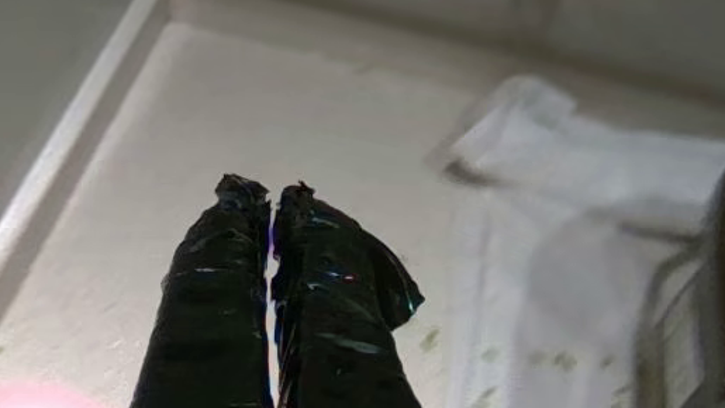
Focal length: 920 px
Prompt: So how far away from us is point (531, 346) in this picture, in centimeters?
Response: ~60.1 centimeters.

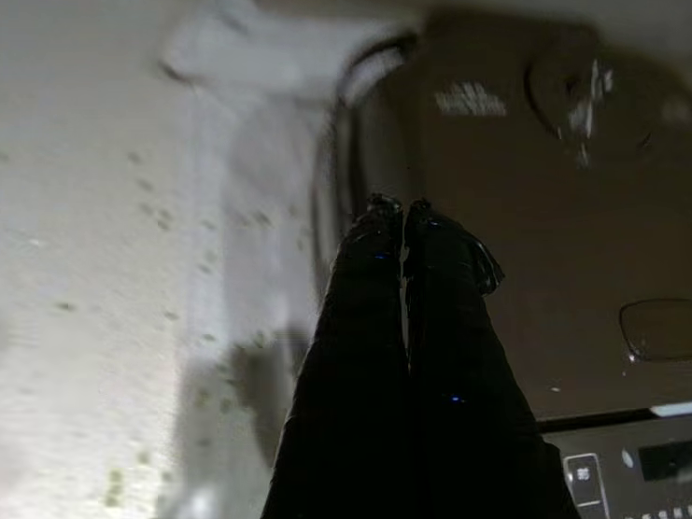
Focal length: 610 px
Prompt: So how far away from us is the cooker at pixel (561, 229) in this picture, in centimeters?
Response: ~35.8 centimeters.

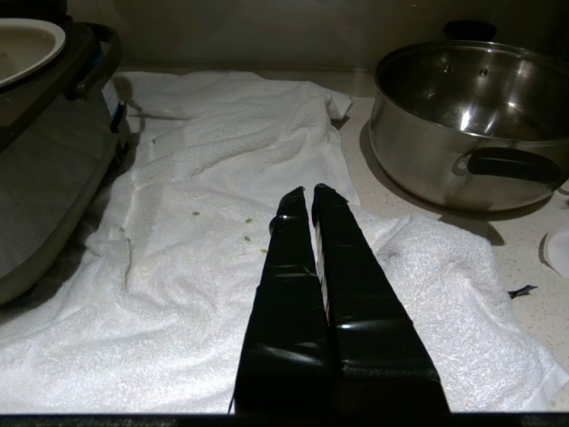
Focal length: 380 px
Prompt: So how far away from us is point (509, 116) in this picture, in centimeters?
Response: ~49.9 centimeters.

